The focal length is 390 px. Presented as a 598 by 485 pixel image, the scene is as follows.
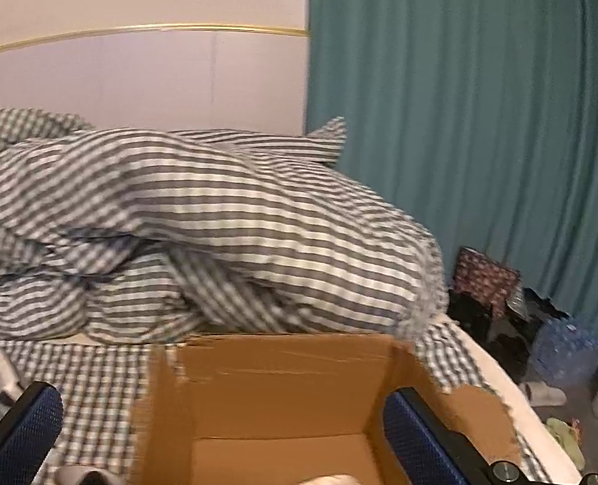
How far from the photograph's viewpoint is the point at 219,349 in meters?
0.357

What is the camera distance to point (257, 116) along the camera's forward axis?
4.420ft

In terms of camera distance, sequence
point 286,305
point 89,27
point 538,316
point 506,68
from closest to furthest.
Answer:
point 286,305 < point 89,27 < point 506,68 < point 538,316

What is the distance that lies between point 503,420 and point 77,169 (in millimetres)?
545

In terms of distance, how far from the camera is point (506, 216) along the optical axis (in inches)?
75.31

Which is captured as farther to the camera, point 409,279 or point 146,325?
point 146,325

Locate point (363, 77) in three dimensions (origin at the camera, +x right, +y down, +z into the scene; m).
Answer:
(0.277, -0.651, 1.429)

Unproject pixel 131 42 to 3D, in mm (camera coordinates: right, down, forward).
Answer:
(-541, -716, 1129)

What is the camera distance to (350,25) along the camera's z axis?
1.326 m

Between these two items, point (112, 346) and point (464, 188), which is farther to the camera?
point (464, 188)

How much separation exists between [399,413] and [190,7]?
140.2 centimetres

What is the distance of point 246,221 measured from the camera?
0.406m

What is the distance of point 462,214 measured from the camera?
6.073ft

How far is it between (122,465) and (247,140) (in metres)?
0.787

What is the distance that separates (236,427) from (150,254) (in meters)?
0.282

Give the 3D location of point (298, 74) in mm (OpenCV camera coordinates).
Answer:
(19, -607, 1317)

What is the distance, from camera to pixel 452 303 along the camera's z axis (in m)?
1.757

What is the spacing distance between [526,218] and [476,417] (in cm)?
202.5

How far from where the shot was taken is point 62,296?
521 mm

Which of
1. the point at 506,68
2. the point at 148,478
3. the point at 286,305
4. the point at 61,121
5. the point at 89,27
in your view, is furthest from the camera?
the point at 506,68

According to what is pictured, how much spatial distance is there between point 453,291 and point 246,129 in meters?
1.257

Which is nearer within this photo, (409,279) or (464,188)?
(409,279)

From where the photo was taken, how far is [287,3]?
3.953 feet
